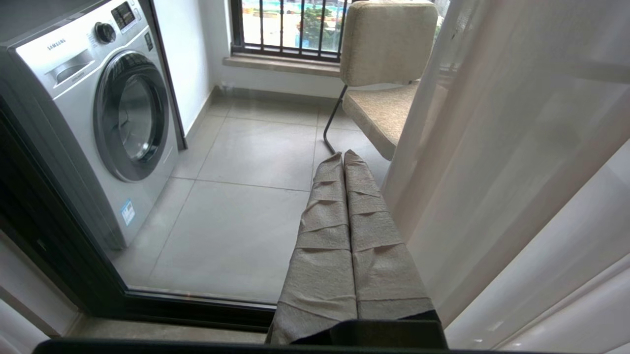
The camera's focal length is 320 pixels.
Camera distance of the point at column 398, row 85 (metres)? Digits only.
1.78
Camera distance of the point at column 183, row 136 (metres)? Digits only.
1.68
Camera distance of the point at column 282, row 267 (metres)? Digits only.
1.30
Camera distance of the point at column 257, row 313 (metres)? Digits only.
1.11
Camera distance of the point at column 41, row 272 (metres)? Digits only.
0.88
